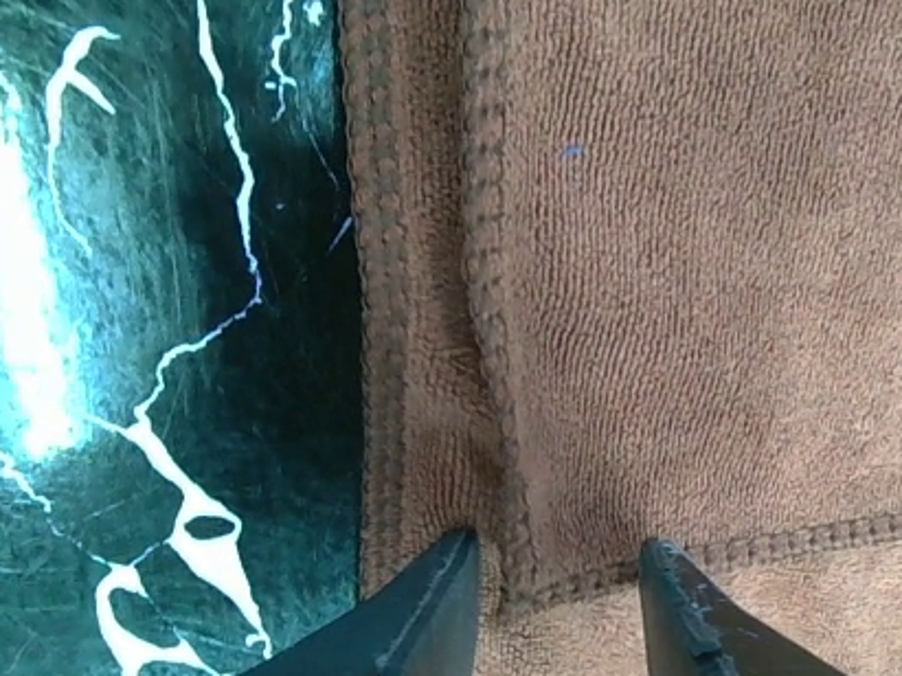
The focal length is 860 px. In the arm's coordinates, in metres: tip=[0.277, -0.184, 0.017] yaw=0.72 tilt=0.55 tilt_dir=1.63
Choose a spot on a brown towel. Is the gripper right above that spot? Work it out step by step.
Brown towel: at (821, 253)
Spot straight below the gripper: (542, 540)
Offset right in the picture ~ 0.051 m
Offset up in the picture ~ 0.050 m
Picture right, in the arm's axes = (cos(yaw), sin(yaw)) = (cos(0.72), sin(0.72)) = (0.752, 0.659)
Picture up, in the arm's axes = (-sin(yaw), cos(yaw)) = (-0.659, 0.752)
Move = offset right * picture right + offset up * picture up = 0.051 * (0.752, 0.659) + 0.050 * (-0.659, 0.752) = (0.005, 0.071) m
Goal = tip + move = (0.277, -0.184) + (0.005, 0.071) = (0.282, -0.113) m
Length of the move = sqrt(0.005**2 + 0.071**2) = 0.071 m
Lined up (within 0.02 m)? 0.071 >= 0.02, so no
